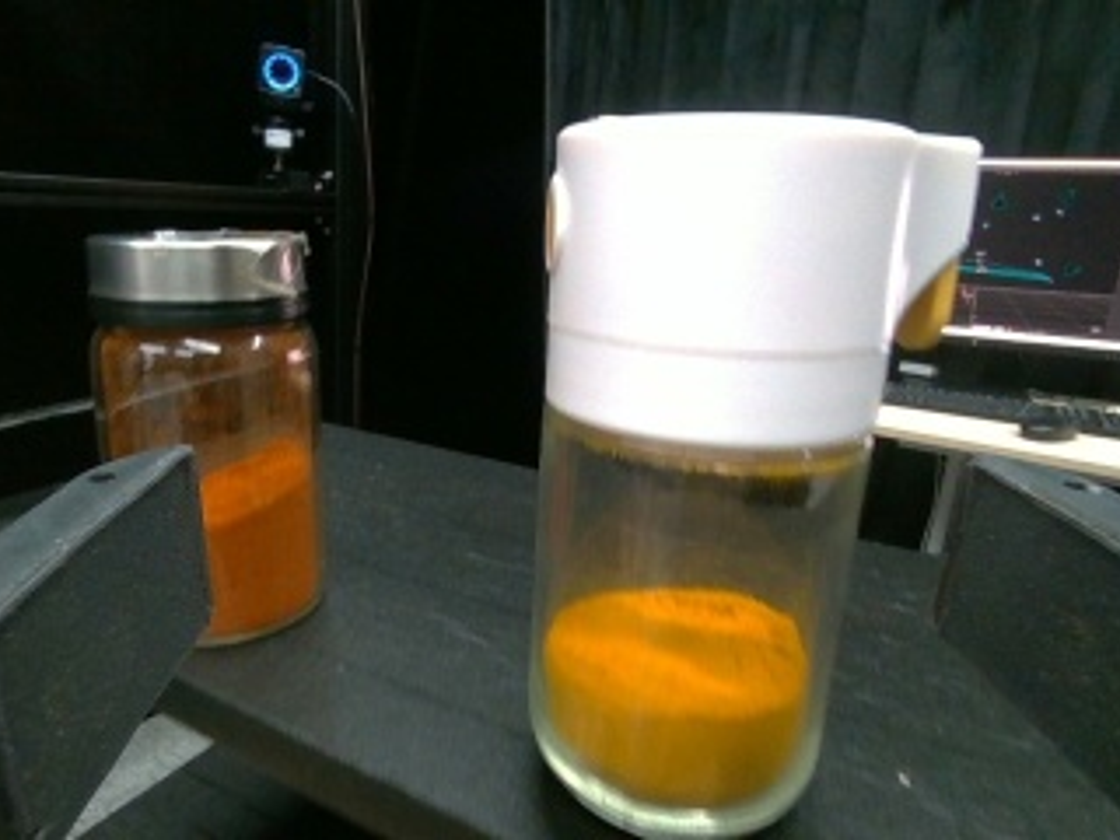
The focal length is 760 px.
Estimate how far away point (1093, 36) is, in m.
2.095
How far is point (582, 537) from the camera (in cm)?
13.3
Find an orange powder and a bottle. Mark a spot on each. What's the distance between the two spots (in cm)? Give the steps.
Orange powder: pixel (677, 663), depth ≈ 12.9 cm
Bottle: pixel (197, 292), depth ≈ 17.4 cm
Gap in the image plane ≈ 12.2 cm
Depth gap = 17.4 - 12.9 = 4.5 cm
Straight-line distance = √(gap in the image plane² + depth gap²) = √(12.2² + 4.5²) = 13.0 cm
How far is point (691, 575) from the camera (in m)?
0.125
